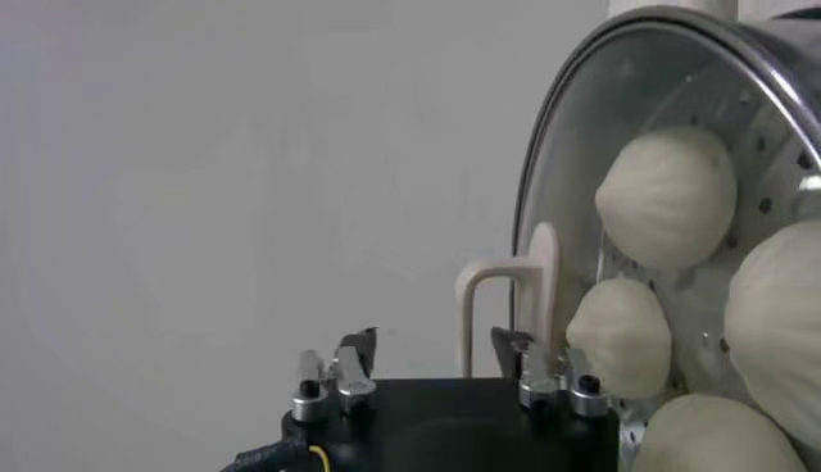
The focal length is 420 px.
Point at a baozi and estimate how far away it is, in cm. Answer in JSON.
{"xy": [666, 196], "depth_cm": 20.8}
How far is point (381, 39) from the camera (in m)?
0.50
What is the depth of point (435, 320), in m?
0.52
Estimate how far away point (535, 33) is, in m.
0.50
